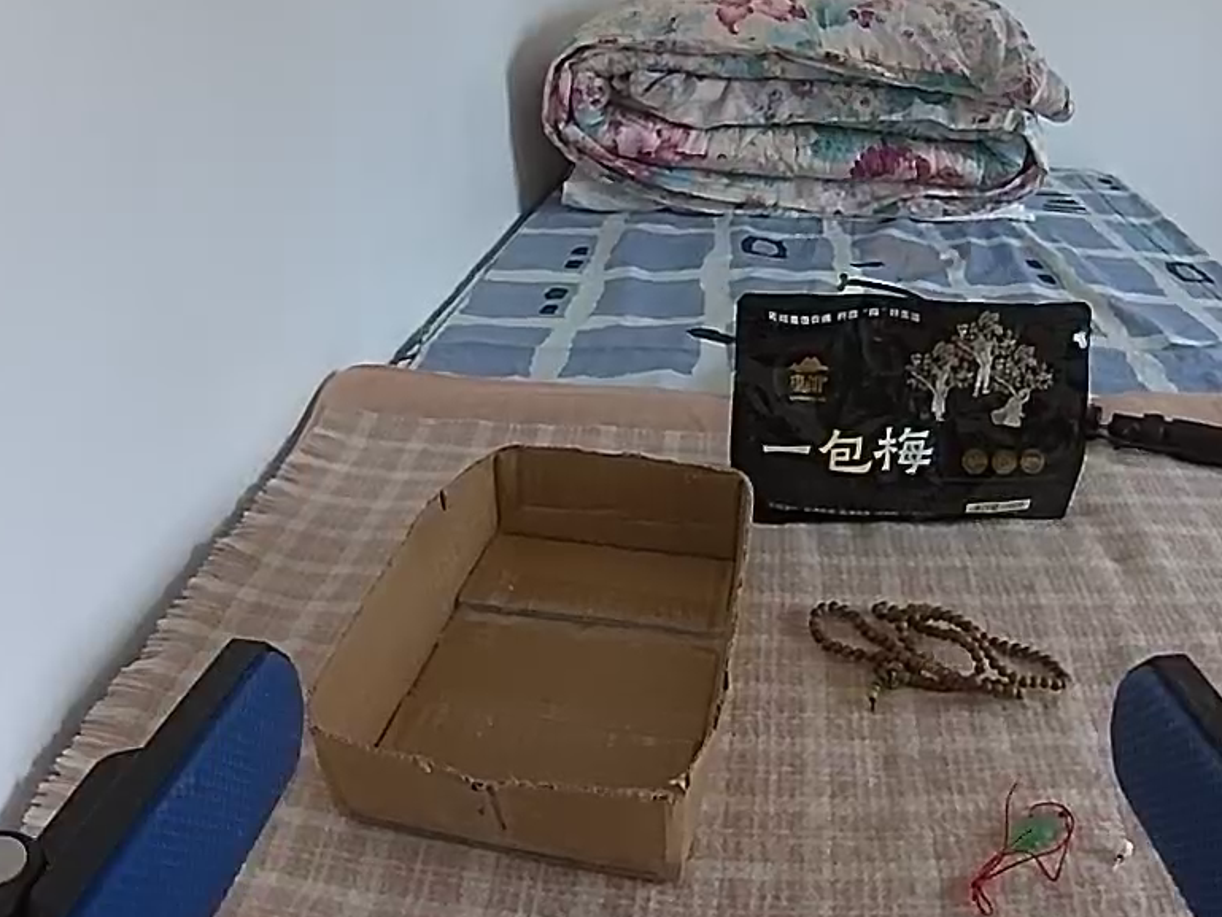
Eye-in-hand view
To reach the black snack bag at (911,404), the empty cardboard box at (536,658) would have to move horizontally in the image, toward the right.
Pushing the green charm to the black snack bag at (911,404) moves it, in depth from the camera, farther
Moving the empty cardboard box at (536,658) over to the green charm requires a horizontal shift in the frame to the right.
